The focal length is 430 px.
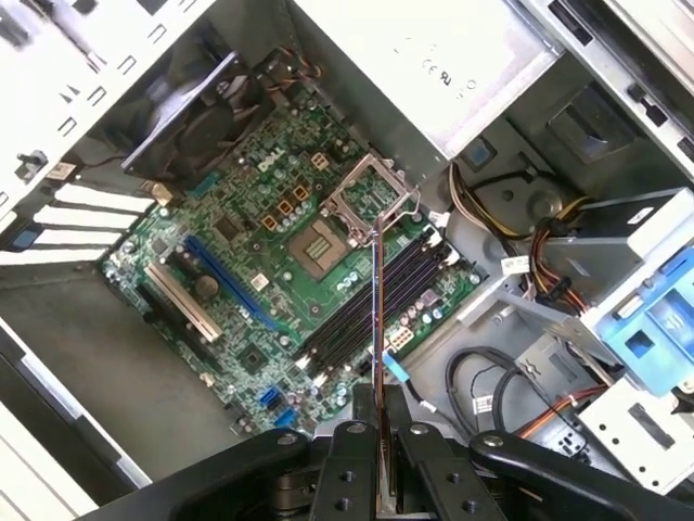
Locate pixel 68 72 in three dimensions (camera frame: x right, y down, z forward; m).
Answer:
(-0.253, -0.175, 0.384)

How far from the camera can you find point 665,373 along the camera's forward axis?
0.209 meters

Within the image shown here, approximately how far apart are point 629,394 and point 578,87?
0.541ft

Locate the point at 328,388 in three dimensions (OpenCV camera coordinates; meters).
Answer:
(-0.017, 0.108, 0.375)

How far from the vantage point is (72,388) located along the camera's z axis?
26.8 cm

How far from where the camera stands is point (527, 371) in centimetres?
32.5

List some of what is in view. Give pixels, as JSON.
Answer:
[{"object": "ram", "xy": [376, 316]}]

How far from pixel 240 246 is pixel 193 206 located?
55 mm

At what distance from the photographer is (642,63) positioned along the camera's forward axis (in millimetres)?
203

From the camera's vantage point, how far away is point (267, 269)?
374 mm

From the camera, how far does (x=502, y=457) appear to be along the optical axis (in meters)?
0.105

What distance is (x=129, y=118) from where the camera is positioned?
235mm

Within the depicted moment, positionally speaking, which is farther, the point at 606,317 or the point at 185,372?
the point at 185,372

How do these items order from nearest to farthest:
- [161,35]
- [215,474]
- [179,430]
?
1. [215,474]
2. [161,35]
3. [179,430]

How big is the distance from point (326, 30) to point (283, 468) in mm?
209

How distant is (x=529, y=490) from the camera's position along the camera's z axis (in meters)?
0.101

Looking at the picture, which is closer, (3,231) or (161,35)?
(161,35)

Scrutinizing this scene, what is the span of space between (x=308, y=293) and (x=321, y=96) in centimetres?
17.0
